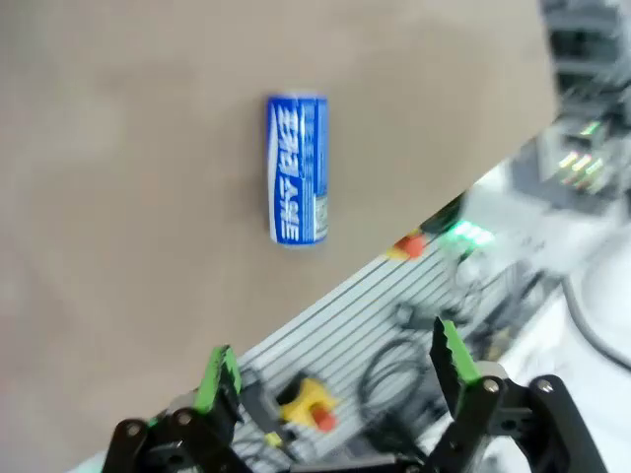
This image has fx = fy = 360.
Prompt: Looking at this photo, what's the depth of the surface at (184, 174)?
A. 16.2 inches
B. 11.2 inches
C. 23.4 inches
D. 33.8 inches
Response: B. 11.2 inches

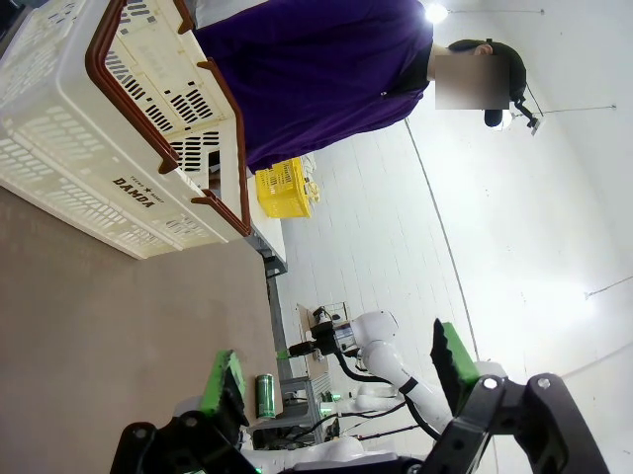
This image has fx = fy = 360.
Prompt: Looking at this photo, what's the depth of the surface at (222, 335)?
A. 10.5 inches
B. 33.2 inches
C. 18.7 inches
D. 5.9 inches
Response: B. 33.2 inches

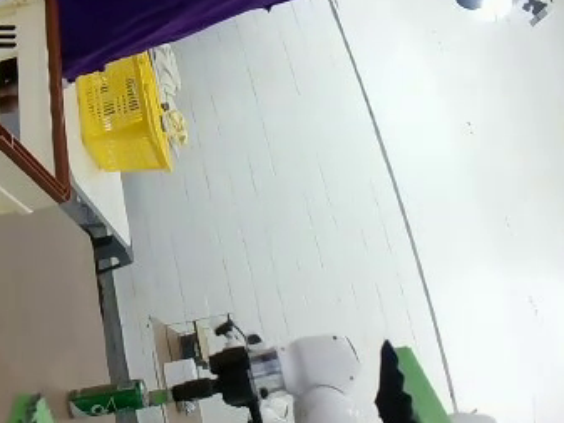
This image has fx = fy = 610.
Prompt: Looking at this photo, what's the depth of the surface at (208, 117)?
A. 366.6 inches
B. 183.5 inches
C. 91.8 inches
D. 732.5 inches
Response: B. 183.5 inches

